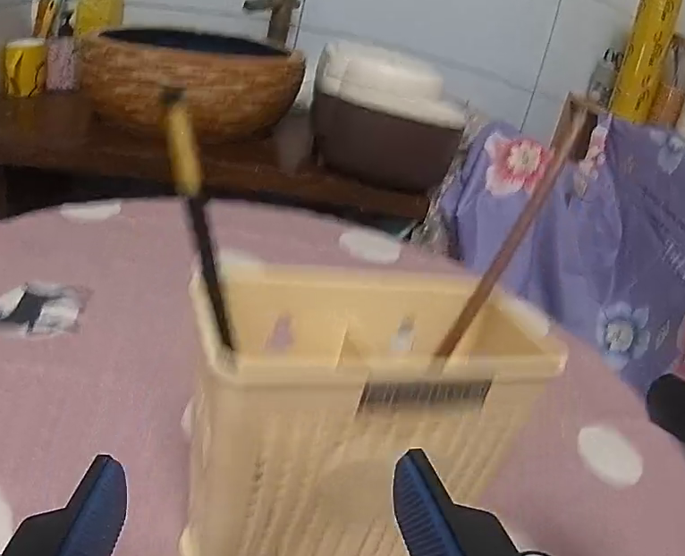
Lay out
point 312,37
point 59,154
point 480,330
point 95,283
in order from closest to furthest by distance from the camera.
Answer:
point 480,330, point 95,283, point 59,154, point 312,37

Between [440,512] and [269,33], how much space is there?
3.607 feet

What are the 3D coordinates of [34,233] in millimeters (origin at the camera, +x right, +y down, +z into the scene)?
(-302, -49, 481)

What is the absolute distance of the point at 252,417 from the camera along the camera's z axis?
16.6 centimetres

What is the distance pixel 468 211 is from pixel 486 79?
0.559 meters

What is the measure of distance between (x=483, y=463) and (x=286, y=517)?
87mm

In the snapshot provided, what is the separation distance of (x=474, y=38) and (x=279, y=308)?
115.9 centimetres

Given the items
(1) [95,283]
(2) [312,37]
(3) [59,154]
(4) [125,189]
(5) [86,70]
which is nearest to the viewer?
(1) [95,283]

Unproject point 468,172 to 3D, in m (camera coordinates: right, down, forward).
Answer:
(0.211, -0.176, 0.887)

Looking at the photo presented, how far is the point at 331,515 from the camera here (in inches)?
8.00

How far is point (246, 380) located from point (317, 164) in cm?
71.7

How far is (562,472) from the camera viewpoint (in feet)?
1.273

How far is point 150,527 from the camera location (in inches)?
10.32

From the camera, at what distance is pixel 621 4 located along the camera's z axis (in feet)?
3.817

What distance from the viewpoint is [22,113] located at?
80.6 centimetres

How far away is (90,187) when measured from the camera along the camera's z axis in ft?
2.749

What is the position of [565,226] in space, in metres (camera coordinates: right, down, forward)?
(0.372, -0.089, 0.857)

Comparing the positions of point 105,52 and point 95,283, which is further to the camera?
point 105,52

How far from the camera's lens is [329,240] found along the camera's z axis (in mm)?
622

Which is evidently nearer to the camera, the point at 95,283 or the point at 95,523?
the point at 95,523

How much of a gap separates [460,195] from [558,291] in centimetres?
22.4

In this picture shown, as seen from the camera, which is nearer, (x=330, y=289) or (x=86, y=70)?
(x=330, y=289)

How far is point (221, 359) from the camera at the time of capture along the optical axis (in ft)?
0.527
